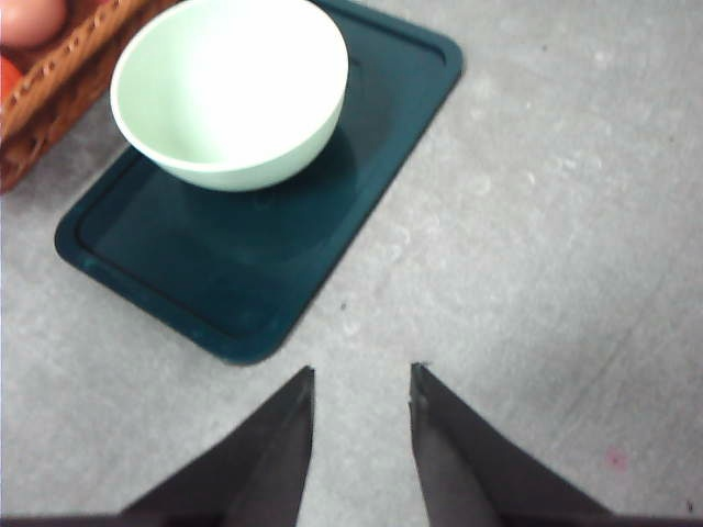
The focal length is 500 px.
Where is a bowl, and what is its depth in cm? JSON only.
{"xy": [227, 87], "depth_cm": 33.1}
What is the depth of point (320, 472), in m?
0.251
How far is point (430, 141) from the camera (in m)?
0.331
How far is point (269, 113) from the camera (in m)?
0.332
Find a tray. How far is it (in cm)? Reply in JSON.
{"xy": [227, 268], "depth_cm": 29.5}
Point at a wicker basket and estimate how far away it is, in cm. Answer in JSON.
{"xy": [69, 76], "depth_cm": 31.8}
